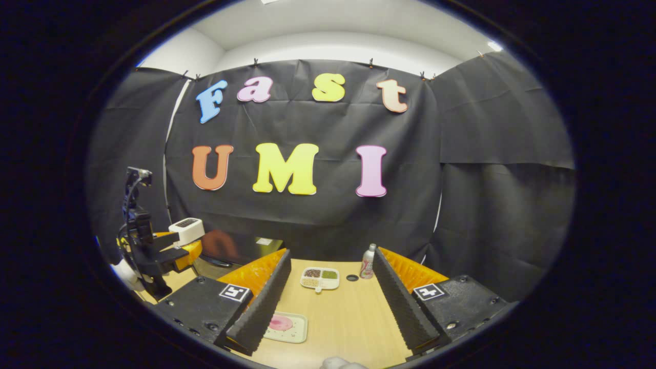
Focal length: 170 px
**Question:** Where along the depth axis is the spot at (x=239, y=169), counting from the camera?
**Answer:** 30.9 in.

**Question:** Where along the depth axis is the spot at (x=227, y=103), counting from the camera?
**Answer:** 29.5 in.

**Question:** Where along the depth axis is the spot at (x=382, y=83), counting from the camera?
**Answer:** 32.0 in.

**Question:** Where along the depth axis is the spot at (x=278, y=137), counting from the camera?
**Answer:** 32.4 in.

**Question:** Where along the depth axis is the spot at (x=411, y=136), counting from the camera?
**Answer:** 31.8 in.

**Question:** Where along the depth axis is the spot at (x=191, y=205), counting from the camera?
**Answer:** 30.4 in.

